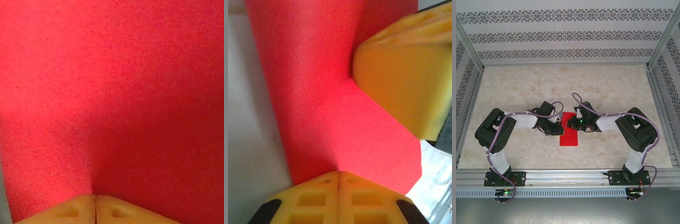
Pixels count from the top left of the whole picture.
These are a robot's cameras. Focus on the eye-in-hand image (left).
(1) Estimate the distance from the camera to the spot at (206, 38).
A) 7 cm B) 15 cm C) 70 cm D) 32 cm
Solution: A) 7 cm
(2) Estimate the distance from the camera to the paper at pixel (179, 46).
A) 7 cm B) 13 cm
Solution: A) 7 cm
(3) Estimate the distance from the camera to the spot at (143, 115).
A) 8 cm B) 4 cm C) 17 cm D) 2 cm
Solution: A) 8 cm
